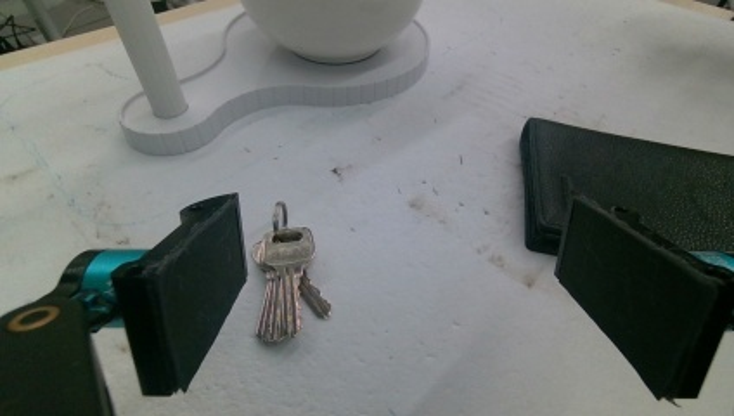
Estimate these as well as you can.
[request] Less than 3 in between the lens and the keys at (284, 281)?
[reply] No.
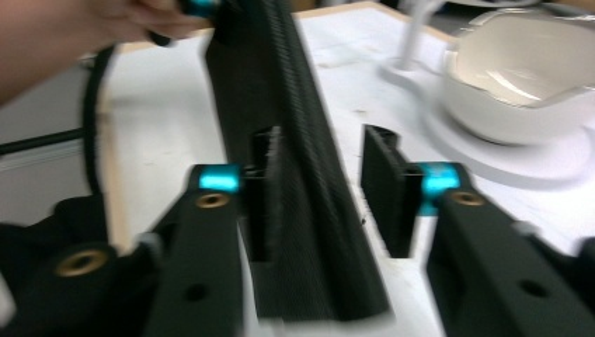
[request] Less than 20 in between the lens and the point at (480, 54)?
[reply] Yes.
